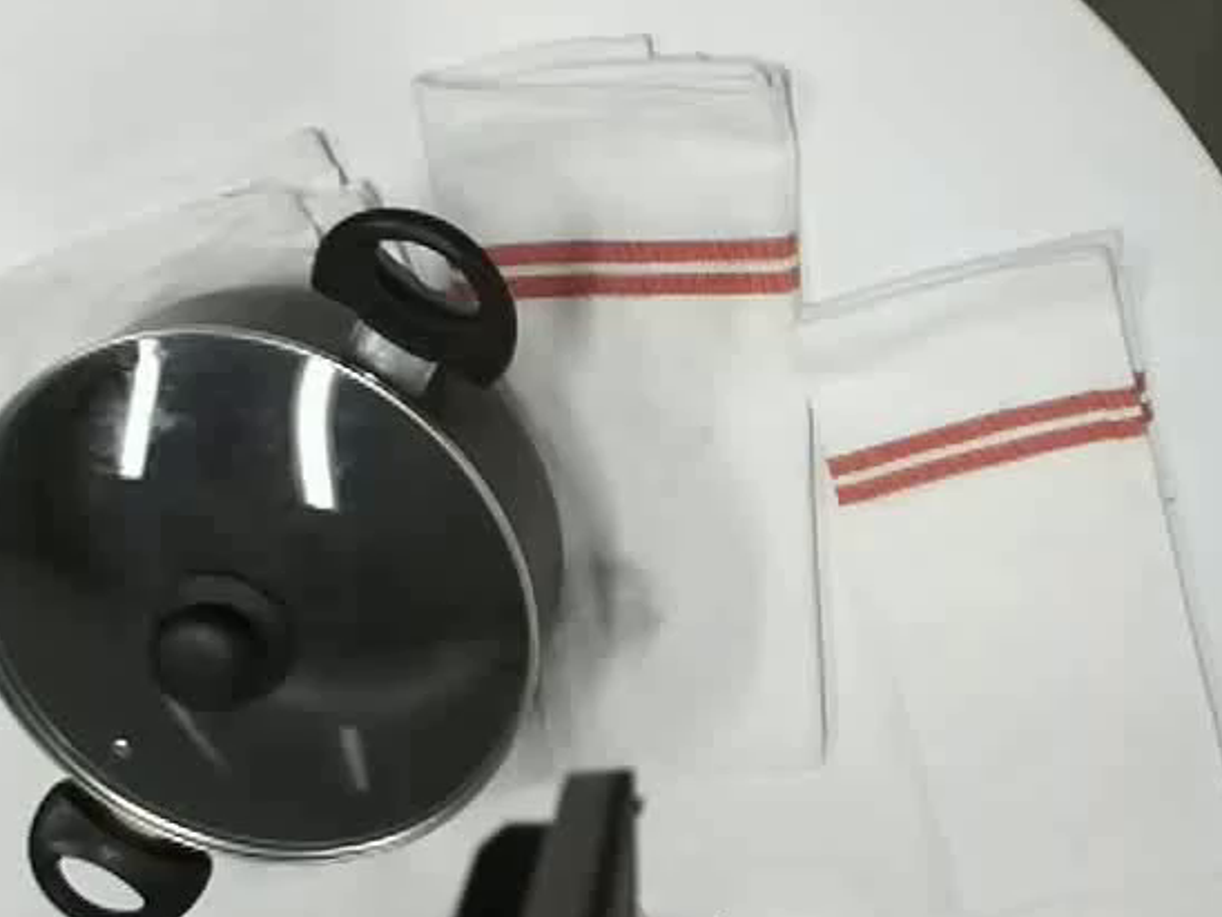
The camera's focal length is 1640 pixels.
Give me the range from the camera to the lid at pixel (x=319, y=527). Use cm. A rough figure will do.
65 cm

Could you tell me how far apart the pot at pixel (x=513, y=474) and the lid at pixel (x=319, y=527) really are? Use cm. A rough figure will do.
8 cm

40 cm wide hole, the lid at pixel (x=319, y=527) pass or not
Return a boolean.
True

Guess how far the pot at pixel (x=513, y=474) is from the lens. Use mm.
686 mm

